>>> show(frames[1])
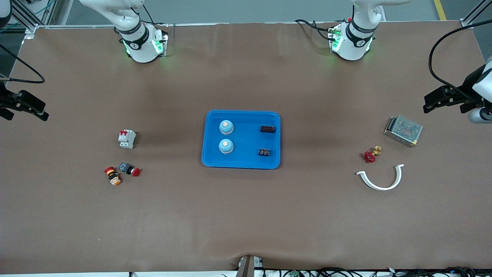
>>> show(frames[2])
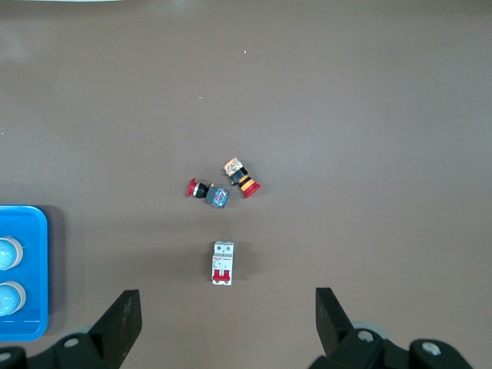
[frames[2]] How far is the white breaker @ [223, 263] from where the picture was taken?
around 53.8 cm
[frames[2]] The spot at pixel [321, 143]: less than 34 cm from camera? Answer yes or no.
no
